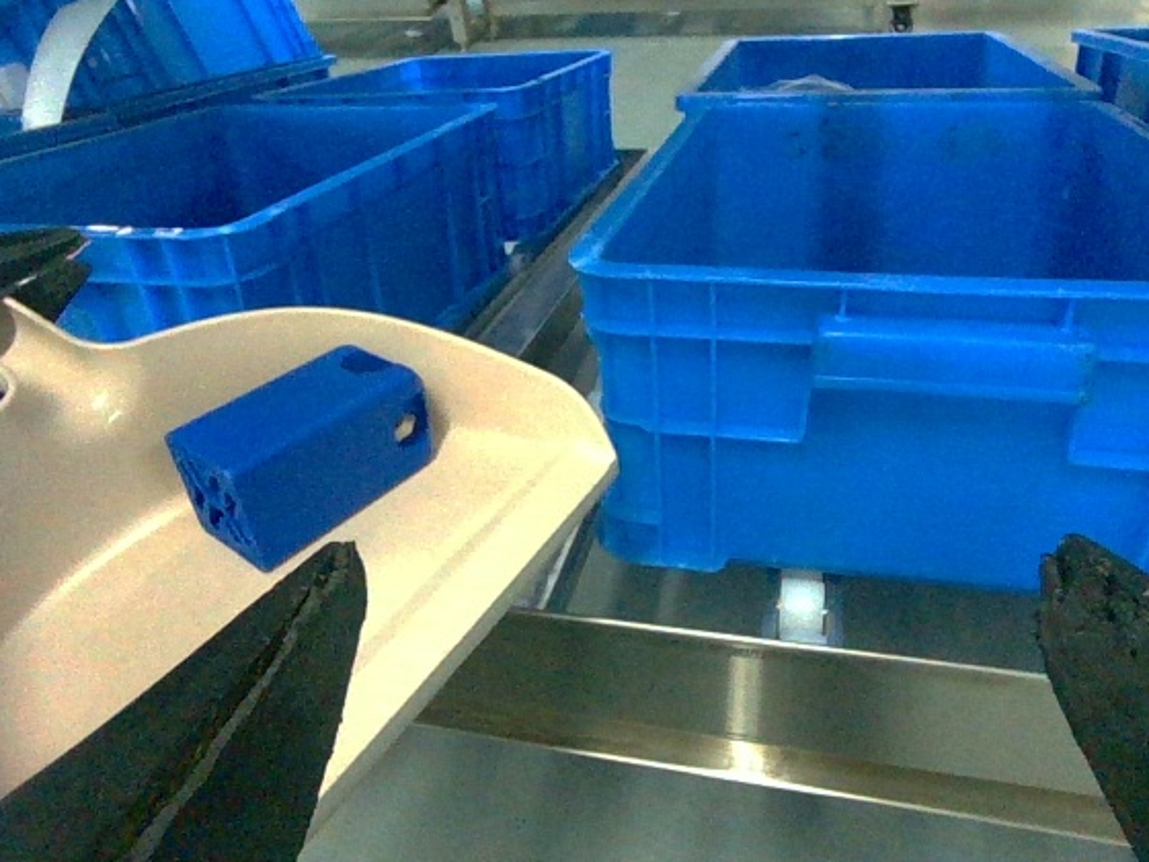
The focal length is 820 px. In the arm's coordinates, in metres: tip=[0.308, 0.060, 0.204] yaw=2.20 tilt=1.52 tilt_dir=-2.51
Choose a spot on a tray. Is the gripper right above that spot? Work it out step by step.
Tray: pixel (89, 553)
Going straight down, the gripper lands: below the image
Gap right in the image ≈ -0.211 m
Gap up in the image ≈ 0.137 m
Image right, in the arm's axes = (cos(yaw), sin(yaw)) = (cos(2.20), sin(2.20)) = (-0.589, 0.808)
Image up, in the arm's axes = (-sin(yaw), cos(yaw)) = (-0.808, -0.589)
Move = gap right * image right + gap up * image up = -0.211 * (-0.589, 0.808) + 0.137 * (-0.808, -0.589) = (0.014, -0.251) m
Target = tip + move = (0.308, 0.060) + (0.014, -0.251) = (0.322, -0.191) m
Distance to move = sqrt(0.014^2 + (-0.251)^2) = 0.251 m
Lined up (within 0.02 m)? 0.251 >= 0.02, so no
